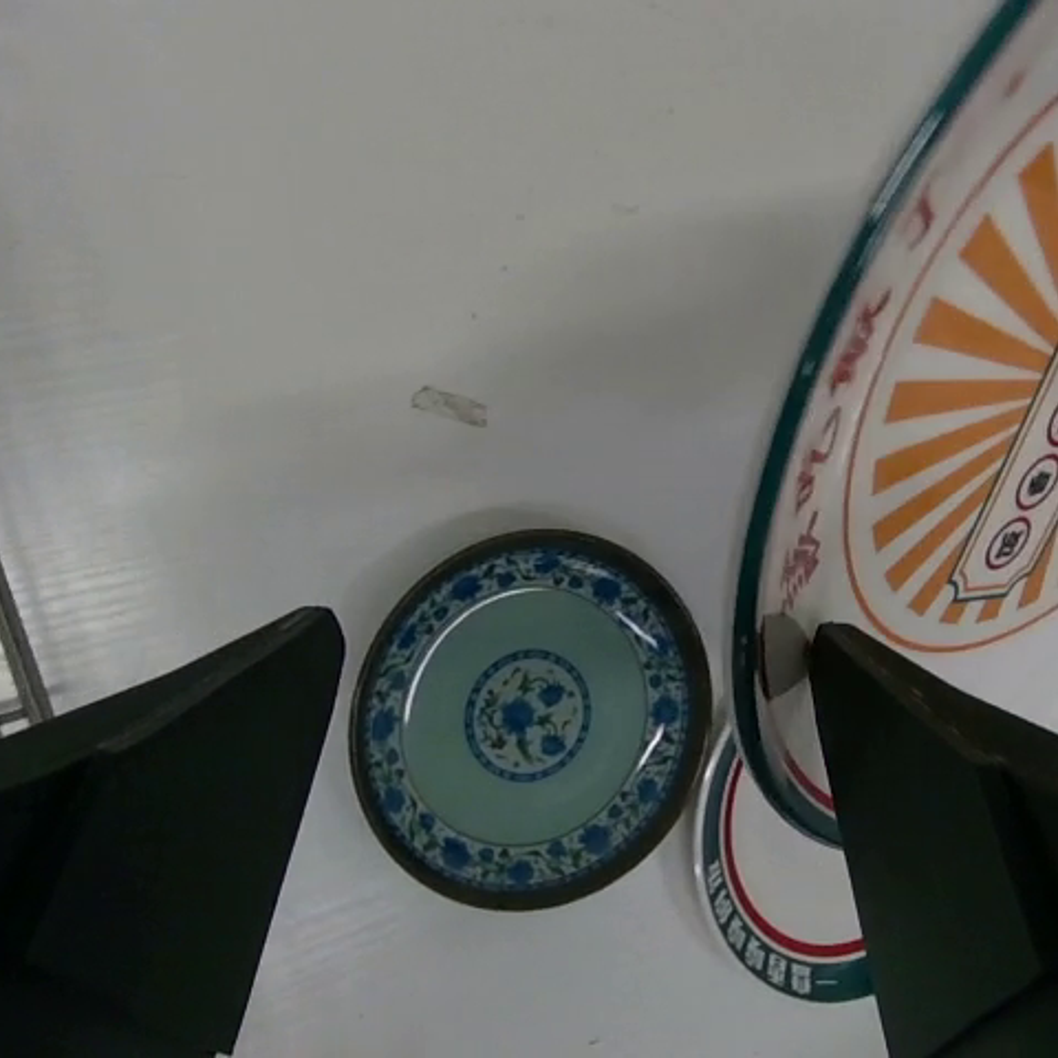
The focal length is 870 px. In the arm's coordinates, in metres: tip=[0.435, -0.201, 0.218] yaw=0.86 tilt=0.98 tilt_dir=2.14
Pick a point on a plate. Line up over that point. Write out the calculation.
Plate: pixel (532, 699)
Spot straight below the gripper: (395, 598)
Gap right in the picture ≈ 0.058 m
Gap up in the picture ≈ -0.043 m
Picture right, in the arm's axes = (cos(yaw), sin(yaw)) = (cos(0.86), sin(0.86)) = (0.652, 0.758)
Picture up, in the arm's axes = (-sin(yaw), cos(yaw)) = (-0.758, 0.652)
Move = gap right * picture right + gap up * picture up = 0.058 * (0.652, 0.758) + (-0.043) * (-0.758, 0.652) = (0.070, 0.016) m
Target = tip + move = (0.435, -0.201) + (0.070, 0.016) = (0.505, -0.185) m
Length of the move = sqrt(0.070^2 + 0.016^2) = 0.072 m
Lined up before moving (within 0.02 m)? 0.072 >= 0.02, so no
